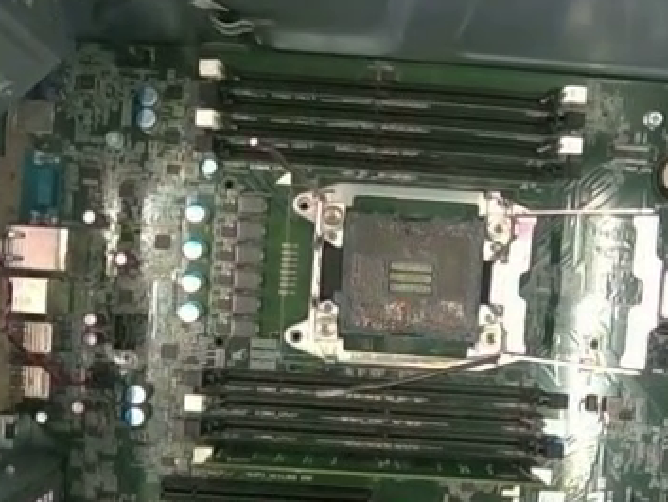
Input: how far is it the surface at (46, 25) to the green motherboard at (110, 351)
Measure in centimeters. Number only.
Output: 13.2
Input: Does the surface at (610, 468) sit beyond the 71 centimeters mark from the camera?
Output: No
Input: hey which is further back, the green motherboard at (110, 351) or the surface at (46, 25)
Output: green motherboard at (110, 351)
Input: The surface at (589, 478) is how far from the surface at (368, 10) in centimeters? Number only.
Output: 21.4
